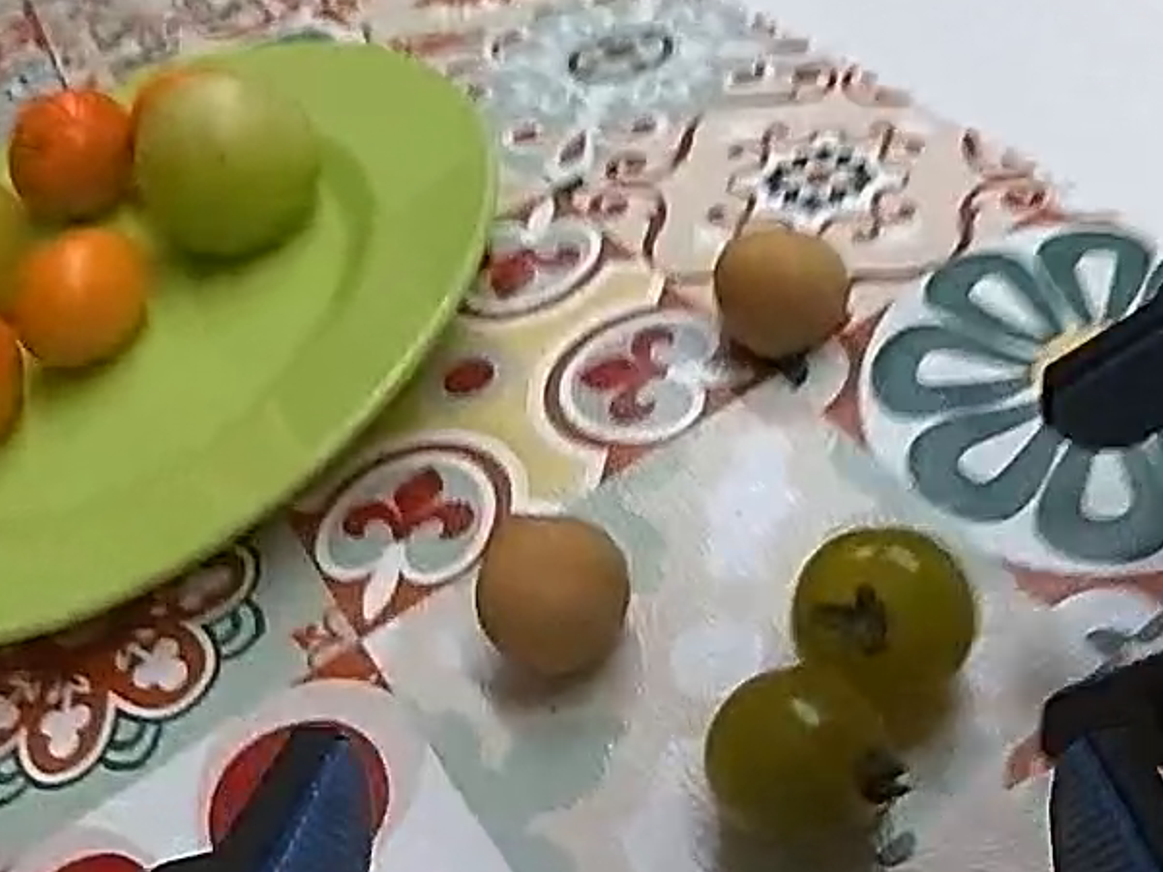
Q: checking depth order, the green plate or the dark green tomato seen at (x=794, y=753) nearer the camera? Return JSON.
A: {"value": "dark green tomato"}
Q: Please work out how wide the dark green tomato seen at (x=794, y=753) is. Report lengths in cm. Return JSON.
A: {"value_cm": 2.7}
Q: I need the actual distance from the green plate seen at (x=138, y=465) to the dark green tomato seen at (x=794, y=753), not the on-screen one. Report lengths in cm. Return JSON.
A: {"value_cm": 16.7}
